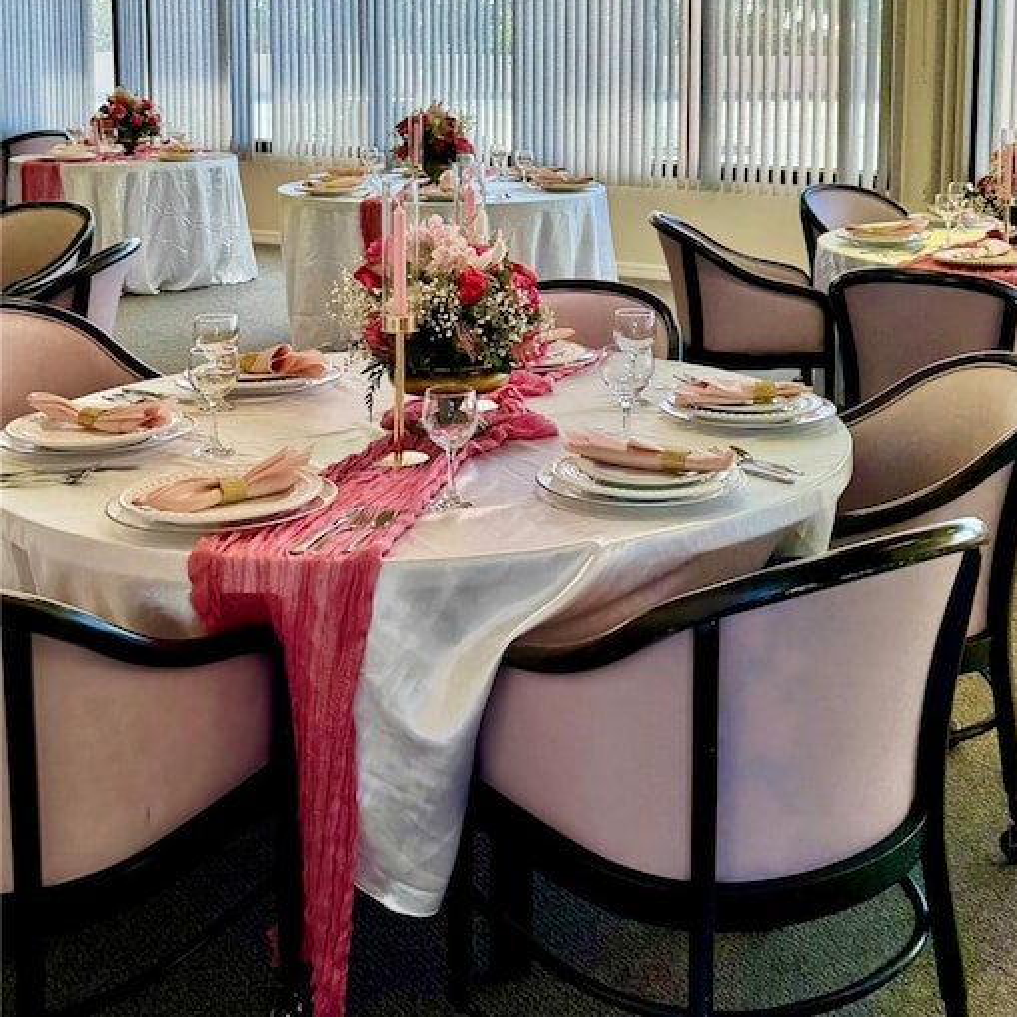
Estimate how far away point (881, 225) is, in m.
5.23
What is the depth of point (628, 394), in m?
2.42
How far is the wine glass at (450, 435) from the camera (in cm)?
211.9
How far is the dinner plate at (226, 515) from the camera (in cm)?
203.3
